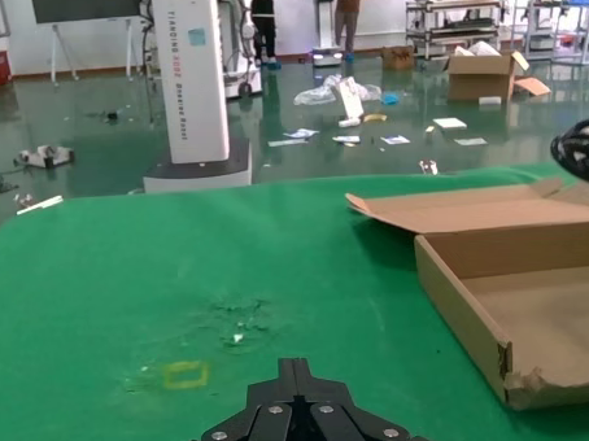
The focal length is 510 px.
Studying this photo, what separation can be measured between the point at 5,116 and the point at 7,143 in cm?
103.3

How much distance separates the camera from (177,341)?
1.477ft

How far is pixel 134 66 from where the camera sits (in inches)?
227.73

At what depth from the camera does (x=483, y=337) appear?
37.8 centimetres

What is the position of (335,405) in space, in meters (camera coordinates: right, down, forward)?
(0.011, 0.049, 0.141)

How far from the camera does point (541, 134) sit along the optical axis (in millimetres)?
3356

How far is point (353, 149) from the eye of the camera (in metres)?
3.298

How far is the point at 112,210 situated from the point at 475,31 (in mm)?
5259

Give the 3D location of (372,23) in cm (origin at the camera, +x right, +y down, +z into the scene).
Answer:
(93.5, -235.0, 600.7)

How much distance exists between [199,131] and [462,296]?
2.029 m

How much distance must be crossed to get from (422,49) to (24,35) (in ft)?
15.261

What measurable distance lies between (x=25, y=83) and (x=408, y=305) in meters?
6.612

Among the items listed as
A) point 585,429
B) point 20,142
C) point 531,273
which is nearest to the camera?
point 585,429

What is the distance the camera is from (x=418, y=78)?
5.046 m

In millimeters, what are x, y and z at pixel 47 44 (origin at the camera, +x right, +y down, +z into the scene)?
(-2971, -2111, 5771)

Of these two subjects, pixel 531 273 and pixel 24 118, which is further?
pixel 24 118

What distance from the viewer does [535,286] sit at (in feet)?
1.637

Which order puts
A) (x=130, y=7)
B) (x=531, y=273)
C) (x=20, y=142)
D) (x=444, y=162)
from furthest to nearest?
(x=130, y=7) > (x=20, y=142) > (x=444, y=162) > (x=531, y=273)

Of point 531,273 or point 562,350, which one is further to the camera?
point 531,273

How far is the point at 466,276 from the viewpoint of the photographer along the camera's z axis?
51.5 cm

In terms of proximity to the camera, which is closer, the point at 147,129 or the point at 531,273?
the point at 531,273

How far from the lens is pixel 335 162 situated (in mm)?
3129

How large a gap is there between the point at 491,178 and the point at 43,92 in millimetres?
5809
